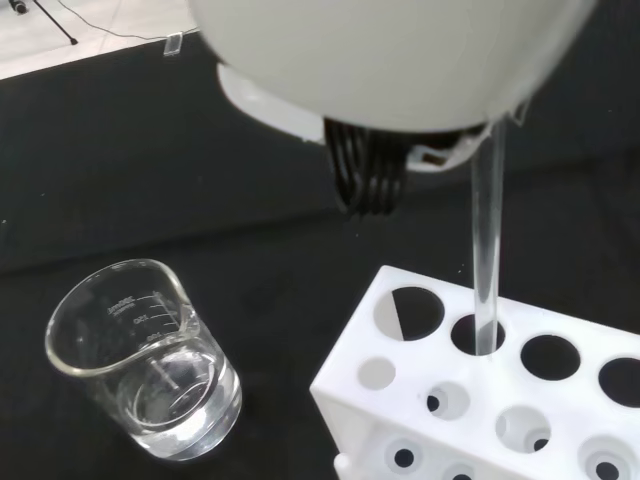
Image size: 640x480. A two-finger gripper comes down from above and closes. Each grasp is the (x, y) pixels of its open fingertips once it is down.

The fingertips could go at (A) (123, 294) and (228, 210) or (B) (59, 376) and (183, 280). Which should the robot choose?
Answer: B

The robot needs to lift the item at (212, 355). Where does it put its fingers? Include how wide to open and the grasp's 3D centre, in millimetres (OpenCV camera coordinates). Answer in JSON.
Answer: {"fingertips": [[83, 426], [223, 314]], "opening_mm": 90, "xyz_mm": [-89, 68, 329]}

